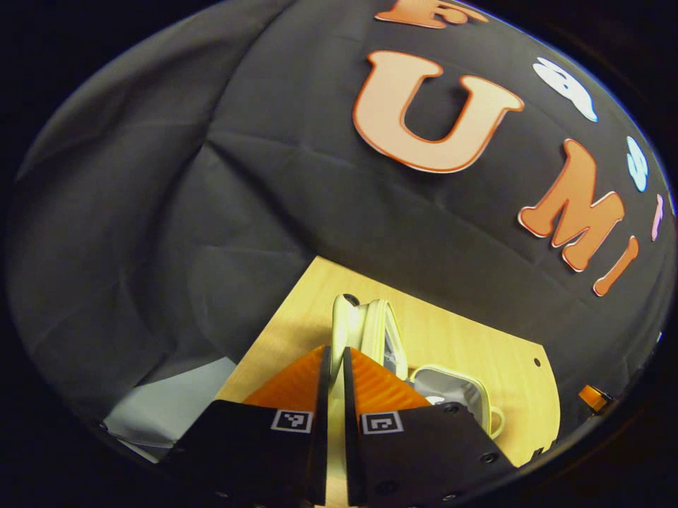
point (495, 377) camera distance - 18.5 in
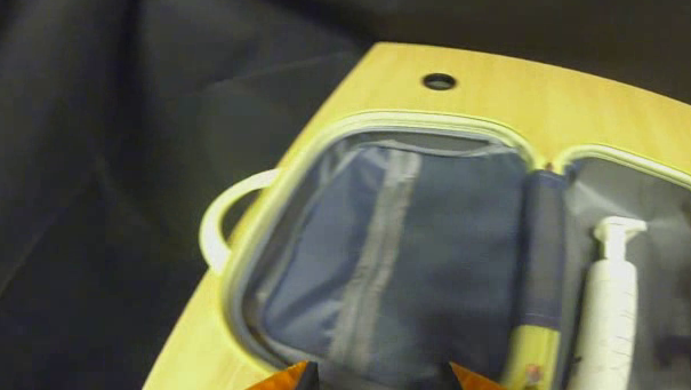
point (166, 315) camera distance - 33.9 in
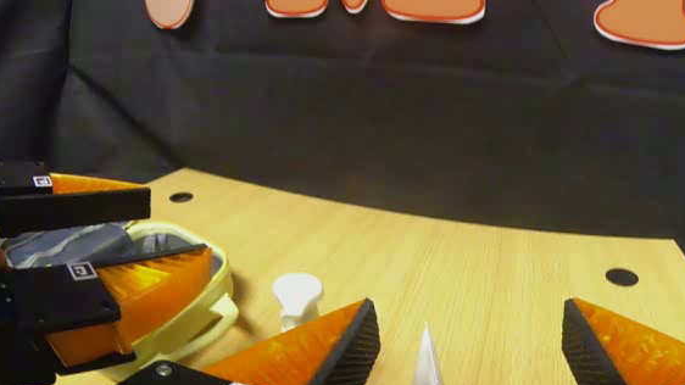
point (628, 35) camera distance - 15.0 in
